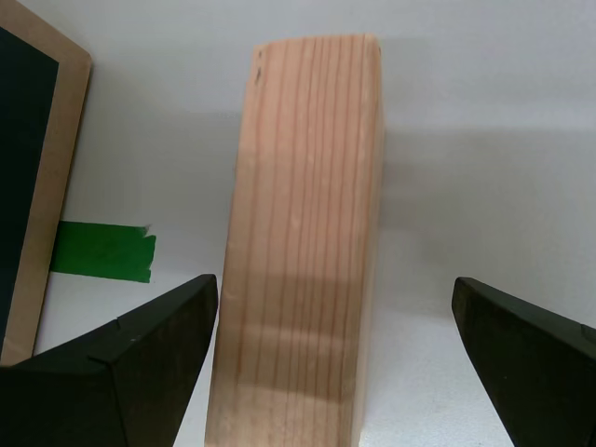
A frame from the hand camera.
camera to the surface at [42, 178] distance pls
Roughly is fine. Its depth is about 17 cm.
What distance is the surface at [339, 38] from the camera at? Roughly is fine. 9 cm from the camera.
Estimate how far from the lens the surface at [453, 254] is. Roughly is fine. Somewhere near 14 cm.
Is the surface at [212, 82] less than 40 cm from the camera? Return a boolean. True
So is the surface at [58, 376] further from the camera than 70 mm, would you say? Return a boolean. False
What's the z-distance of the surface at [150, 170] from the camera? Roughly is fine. It's roughly 17 cm from the lens.
